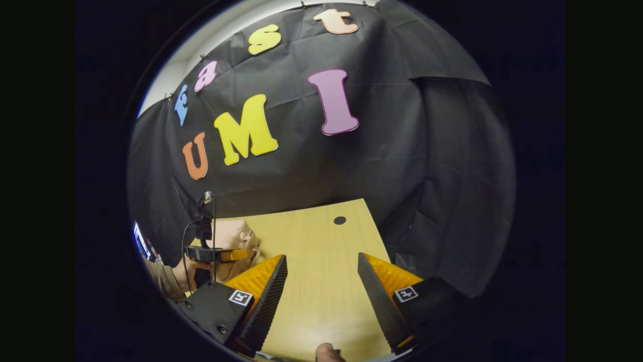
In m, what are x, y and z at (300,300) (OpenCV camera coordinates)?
(-0.057, 0.376, 0.354)

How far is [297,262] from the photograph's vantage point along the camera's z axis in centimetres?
51.2

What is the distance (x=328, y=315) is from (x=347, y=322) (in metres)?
0.056

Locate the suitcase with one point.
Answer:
(238, 234)

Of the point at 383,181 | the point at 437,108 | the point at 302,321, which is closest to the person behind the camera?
the point at 302,321

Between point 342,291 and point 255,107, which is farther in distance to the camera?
point 255,107

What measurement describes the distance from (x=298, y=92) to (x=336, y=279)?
81.7 centimetres

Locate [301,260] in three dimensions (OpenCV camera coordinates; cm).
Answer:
(-7.0, 31.2, 52.2)

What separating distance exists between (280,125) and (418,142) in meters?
0.671

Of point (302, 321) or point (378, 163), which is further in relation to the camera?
point (378, 163)

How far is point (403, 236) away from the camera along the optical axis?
0.984 m

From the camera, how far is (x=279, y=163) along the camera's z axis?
766 millimetres

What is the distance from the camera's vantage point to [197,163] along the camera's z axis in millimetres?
765

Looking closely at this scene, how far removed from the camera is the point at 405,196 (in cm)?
85.0

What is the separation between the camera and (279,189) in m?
0.819

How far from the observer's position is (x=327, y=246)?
576 millimetres

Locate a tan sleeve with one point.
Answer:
(162, 278)

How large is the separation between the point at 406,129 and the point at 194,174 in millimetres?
1183

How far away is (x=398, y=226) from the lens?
0.941 metres
